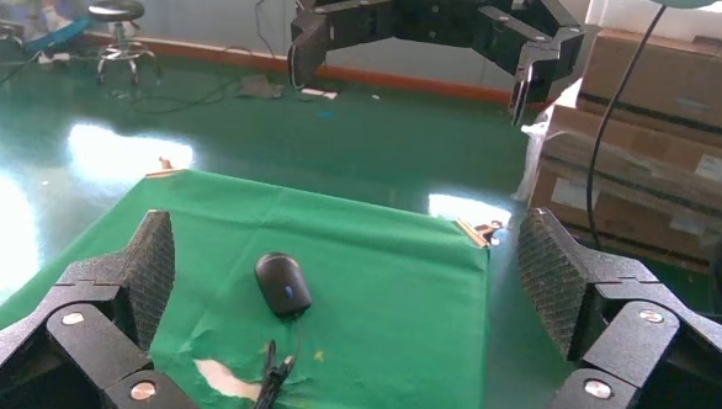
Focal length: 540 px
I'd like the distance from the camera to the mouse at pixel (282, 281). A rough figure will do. Approximately 2 ft
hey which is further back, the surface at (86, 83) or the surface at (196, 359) The surface at (86, 83)
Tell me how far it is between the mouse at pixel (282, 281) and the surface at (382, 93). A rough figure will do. Approximately 10 ft
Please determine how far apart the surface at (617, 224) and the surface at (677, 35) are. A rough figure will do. Approximately 2 ft
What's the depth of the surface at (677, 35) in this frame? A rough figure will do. Approximately 6 ft
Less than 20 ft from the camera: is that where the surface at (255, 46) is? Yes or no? Yes
